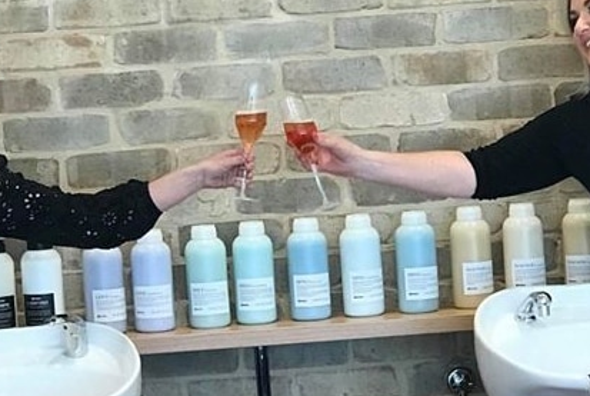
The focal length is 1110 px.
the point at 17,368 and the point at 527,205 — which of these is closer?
the point at 17,368

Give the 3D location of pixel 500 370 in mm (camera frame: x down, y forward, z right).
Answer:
(270, 1732, 321)

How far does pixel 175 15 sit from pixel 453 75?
571 mm

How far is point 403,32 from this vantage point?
224cm

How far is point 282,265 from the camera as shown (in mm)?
2244

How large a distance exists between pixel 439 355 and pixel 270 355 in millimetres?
347

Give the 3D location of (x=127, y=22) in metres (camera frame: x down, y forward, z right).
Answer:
(-0.35, 2.19, -0.33)

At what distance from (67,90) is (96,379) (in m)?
0.64

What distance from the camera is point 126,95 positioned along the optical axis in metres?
2.20

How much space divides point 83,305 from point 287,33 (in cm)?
68

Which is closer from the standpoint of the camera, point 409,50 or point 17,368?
point 17,368

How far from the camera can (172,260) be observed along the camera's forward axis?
2197 millimetres

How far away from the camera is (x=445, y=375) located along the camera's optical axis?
2.28 metres

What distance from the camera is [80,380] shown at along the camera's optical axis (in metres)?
1.83

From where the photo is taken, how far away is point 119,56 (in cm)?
220

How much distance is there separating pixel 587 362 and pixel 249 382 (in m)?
0.71

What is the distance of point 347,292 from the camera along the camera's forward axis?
2132mm

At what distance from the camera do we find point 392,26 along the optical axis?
2234mm

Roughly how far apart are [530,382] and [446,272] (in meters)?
0.59

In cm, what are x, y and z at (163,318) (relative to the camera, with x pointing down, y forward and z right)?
(23, 210, -25)

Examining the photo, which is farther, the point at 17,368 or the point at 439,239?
the point at 439,239
